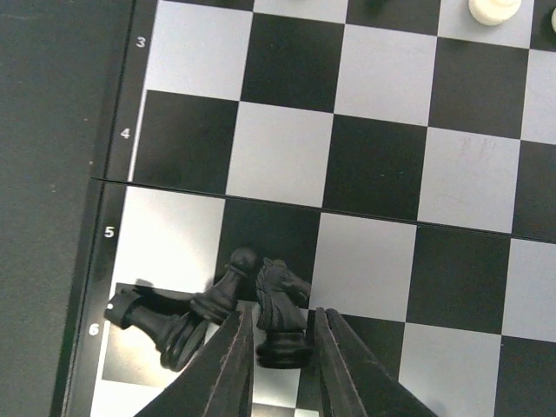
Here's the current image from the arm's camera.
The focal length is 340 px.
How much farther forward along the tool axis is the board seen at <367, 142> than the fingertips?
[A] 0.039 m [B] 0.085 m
A
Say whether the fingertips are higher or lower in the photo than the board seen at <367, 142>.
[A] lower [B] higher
A
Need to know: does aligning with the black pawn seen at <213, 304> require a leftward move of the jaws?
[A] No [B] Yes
B
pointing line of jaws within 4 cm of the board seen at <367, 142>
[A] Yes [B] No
B
